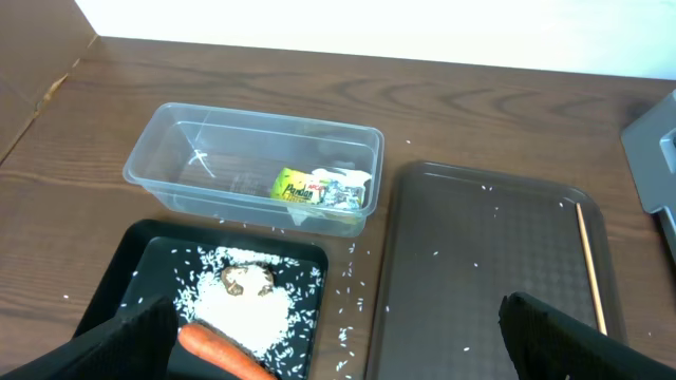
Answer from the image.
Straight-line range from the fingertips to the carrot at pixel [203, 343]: 366 millimetres.
